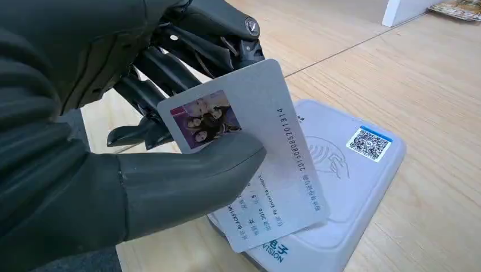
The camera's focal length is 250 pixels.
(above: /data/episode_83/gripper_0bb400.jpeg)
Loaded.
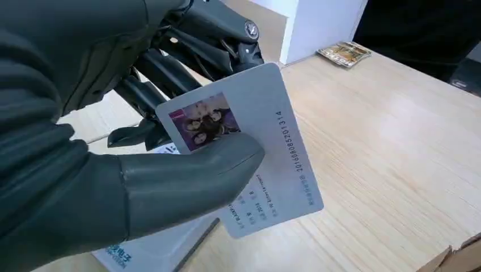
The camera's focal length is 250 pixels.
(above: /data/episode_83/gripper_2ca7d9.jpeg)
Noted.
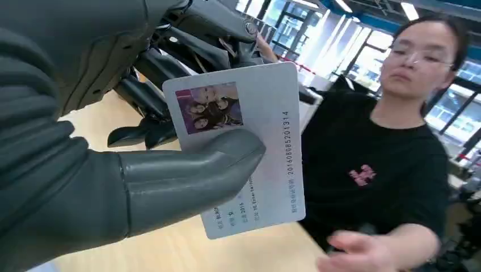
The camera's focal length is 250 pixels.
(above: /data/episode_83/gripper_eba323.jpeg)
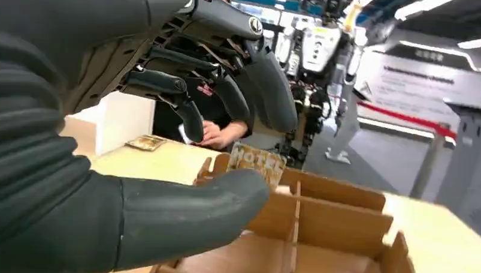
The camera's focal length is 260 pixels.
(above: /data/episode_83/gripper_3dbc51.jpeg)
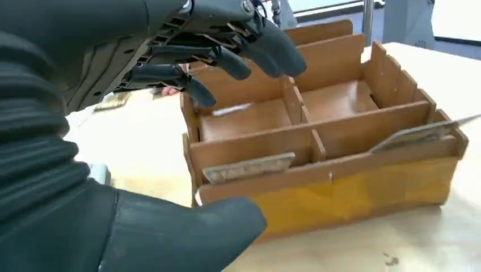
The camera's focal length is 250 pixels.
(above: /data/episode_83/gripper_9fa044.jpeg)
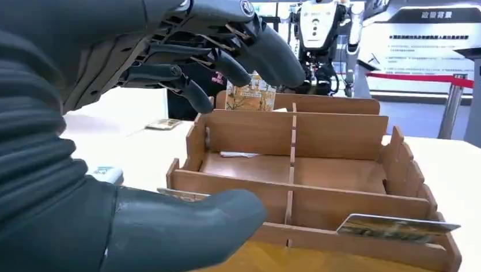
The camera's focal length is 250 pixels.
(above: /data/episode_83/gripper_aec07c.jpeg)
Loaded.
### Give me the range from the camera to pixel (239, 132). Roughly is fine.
The camera is 28 centimeters from pixel (239, 132).

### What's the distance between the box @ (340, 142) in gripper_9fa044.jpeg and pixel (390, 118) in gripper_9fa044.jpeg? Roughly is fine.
5 centimeters

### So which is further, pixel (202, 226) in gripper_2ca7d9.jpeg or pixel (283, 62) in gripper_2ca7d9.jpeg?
The more distant is pixel (283, 62) in gripper_2ca7d9.jpeg.

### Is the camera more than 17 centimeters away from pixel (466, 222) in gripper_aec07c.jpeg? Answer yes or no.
Yes

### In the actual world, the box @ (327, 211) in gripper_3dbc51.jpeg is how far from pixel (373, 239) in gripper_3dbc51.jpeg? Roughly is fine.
Best guess: 6 centimeters.

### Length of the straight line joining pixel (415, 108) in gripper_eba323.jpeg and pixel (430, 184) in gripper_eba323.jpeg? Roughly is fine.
I get 17 centimeters.

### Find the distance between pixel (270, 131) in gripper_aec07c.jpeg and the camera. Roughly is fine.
I'd say 28 centimeters.

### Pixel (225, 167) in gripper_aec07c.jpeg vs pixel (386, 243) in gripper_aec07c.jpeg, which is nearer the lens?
Pixel (386, 243) in gripper_aec07c.jpeg is closer to the camera.

